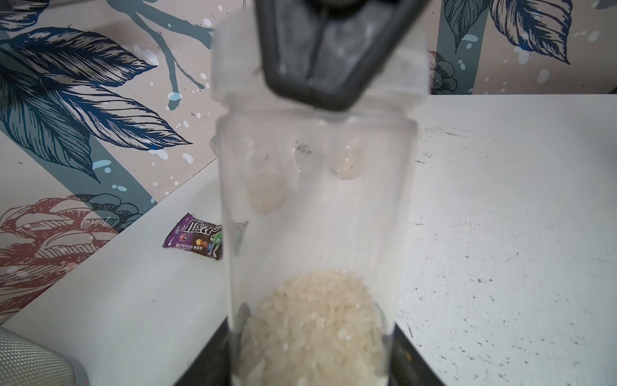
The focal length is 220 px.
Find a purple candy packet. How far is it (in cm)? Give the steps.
Position in the image: (196, 236)
Edge pixels: (192, 251), (199, 220)
Size in pixels = √((199 − 192)² + (251 − 220)²) = 32 px
Physical size ≈ 4.6 cm
Depth = focal length × physical size ÷ size in pixels = 220 × 4.6 ÷ 32 = 31.6 cm
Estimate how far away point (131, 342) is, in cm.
25.6
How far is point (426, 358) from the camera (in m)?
0.18
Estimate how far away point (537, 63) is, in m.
0.43
